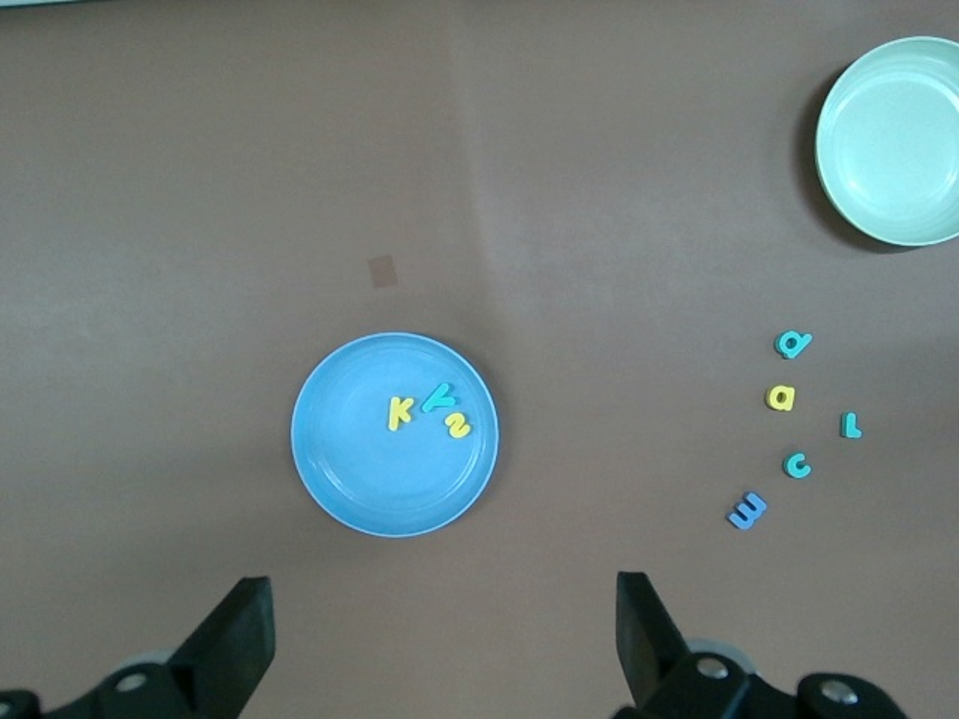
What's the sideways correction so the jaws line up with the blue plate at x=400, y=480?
Best guess: 2.9 in to the left.
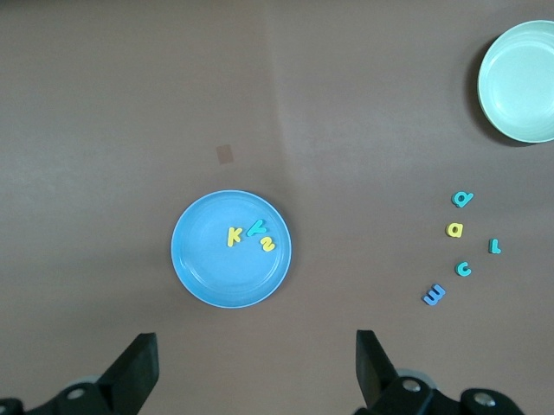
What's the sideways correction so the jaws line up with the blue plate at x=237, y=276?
Best guess: 2.5 in to the left.
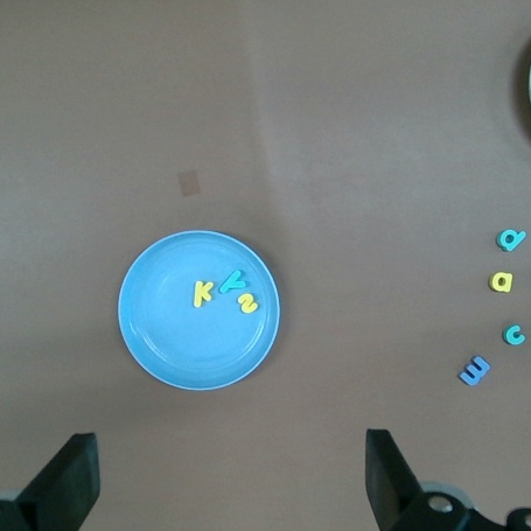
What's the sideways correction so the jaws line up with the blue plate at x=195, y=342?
Best guess: 3.0 in to the left.
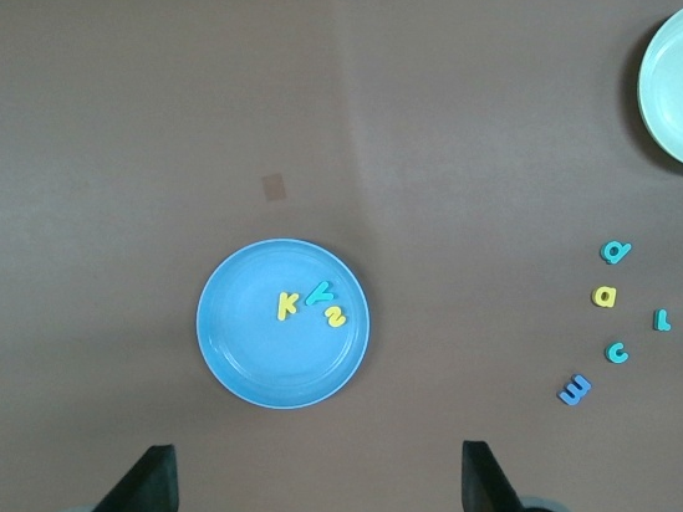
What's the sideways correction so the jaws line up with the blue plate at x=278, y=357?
Best guess: 3.1 in to the left.
